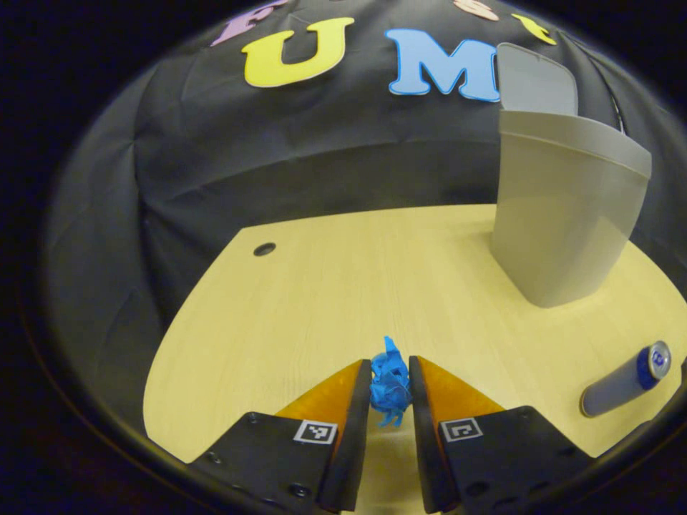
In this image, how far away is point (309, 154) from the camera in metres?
0.57

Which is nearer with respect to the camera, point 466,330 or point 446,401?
point 446,401

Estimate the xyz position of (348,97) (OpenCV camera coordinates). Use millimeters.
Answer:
(-12, -478, 467)

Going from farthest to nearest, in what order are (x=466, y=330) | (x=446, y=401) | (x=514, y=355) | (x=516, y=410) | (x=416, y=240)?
(x=416, y=240), (x=466, y=330), (x=514, y=355), (x=446, y=401), (x=516, y=410)

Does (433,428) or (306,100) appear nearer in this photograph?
(433,428)

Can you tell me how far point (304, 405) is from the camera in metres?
0.08

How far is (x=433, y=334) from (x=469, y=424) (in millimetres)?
237

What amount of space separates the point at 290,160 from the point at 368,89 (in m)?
0.31

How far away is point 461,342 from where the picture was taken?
24.6cm

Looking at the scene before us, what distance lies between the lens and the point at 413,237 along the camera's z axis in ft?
1.56

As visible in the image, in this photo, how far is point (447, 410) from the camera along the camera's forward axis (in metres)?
0.06

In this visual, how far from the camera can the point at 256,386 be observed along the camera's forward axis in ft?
0.80

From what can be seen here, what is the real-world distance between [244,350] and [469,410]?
0.33m

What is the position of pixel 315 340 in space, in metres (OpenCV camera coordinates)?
(-0.042, 0.130, 0.298)

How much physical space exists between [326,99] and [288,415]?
2.259 ft

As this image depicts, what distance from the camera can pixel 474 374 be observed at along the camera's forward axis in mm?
204

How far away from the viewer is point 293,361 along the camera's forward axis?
27.4 cm
